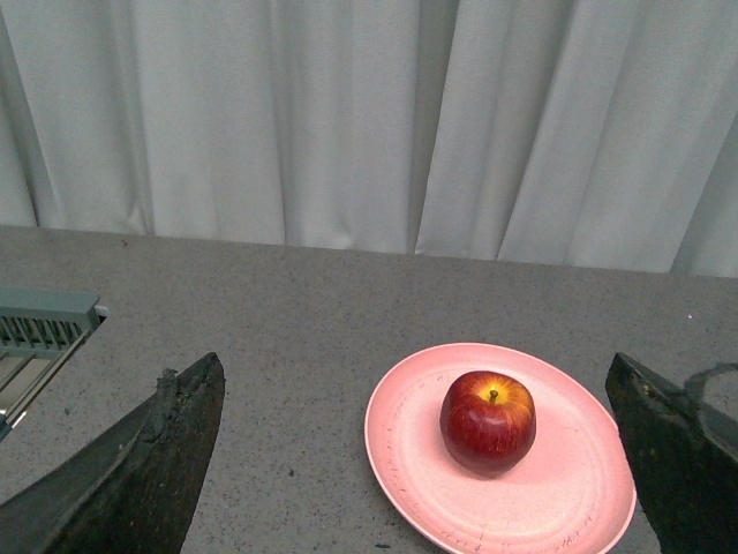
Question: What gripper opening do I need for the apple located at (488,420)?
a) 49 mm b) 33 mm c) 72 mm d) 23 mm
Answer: c) 72 mm

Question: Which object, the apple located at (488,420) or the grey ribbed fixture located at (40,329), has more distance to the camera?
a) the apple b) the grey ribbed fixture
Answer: b) the grey ribbed fixture

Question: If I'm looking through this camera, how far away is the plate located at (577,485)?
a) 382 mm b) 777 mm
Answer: a) 382 mm

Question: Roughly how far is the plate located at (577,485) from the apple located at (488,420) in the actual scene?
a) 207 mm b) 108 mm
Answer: b) 108 mm

